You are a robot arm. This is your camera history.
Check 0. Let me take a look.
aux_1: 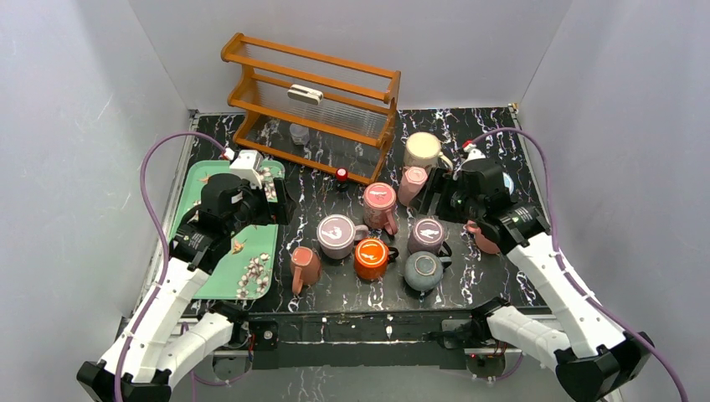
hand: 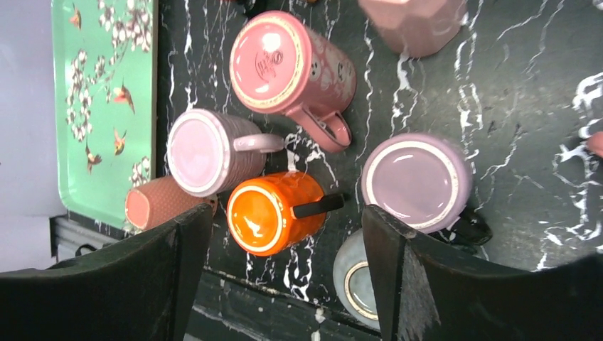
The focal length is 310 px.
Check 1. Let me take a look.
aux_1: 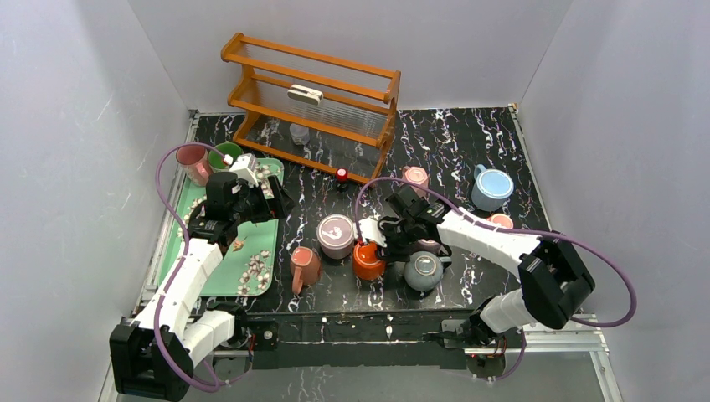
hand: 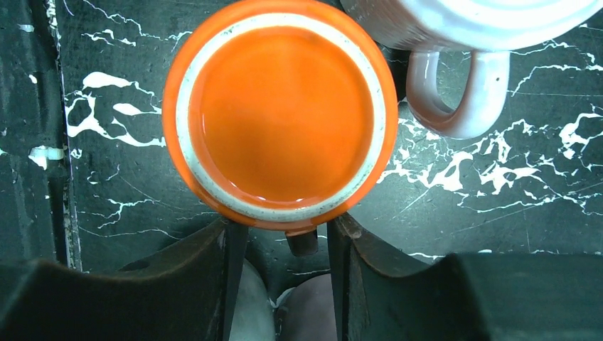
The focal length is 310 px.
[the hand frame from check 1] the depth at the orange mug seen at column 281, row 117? 4.1 inches
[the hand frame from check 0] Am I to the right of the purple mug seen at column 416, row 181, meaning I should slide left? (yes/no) no
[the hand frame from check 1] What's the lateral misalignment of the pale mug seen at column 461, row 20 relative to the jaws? 2.3 inches right
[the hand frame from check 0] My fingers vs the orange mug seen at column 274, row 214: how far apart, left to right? 0.7 inches left
